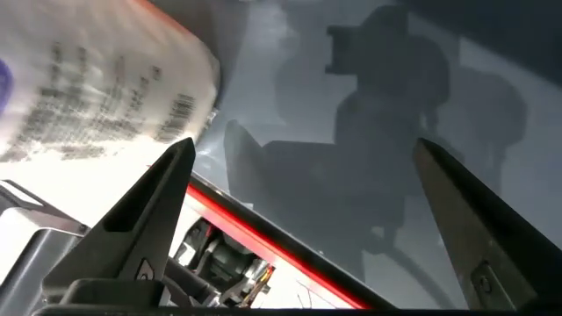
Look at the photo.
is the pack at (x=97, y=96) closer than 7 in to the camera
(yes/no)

yes

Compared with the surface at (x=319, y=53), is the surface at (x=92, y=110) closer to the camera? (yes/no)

yes

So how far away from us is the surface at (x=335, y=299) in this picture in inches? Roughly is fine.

6

